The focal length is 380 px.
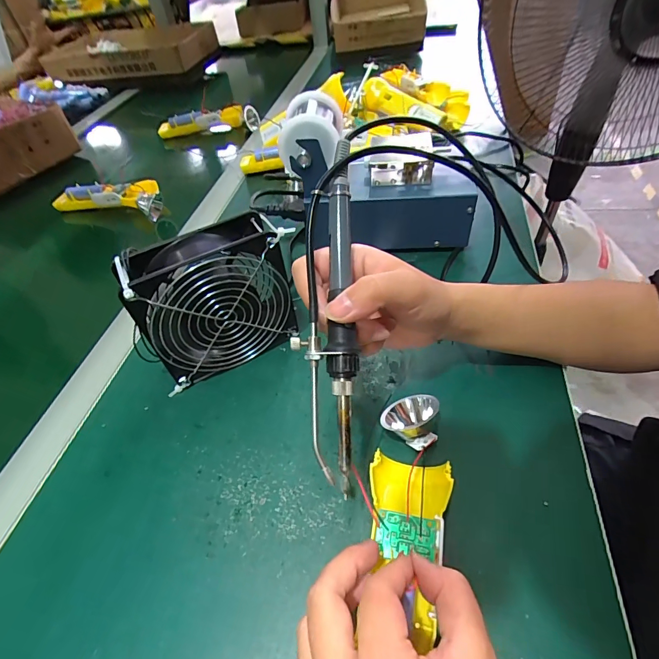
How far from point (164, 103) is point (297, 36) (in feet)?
1.47

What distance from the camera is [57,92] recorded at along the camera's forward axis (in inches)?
34.37

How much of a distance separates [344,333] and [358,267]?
0.155 feet

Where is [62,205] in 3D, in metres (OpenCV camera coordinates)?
(-0.402, -0.187, 0.578)

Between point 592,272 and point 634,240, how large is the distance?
0.54m

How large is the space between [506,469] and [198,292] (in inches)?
10.30

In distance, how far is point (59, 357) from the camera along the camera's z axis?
0.82 metres

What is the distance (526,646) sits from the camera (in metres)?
0.21

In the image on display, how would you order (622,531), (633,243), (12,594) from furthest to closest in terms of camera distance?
(633,243)
(622,531)
(12,594)

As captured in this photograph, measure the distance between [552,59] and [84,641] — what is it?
76.3 centimetres

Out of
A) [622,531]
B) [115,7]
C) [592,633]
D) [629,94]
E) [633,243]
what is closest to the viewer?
[592,633]

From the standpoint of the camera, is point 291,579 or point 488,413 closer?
point 291,579

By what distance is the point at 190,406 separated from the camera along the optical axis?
1.094 feet

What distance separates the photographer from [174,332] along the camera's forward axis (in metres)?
0.30

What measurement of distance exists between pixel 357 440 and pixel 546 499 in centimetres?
13.5

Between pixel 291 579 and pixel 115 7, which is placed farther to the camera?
pixel 115 7

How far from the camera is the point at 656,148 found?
52.6cm

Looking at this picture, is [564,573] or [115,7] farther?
[115,7]

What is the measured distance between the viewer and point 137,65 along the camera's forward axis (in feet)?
2.98

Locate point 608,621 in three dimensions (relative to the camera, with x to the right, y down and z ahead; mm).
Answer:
(157, 164, 216)

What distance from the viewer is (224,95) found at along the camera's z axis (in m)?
1.09

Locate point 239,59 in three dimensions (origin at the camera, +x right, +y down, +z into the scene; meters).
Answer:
(-0.270, -0.816, 1.159)

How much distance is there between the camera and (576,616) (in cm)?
22.0
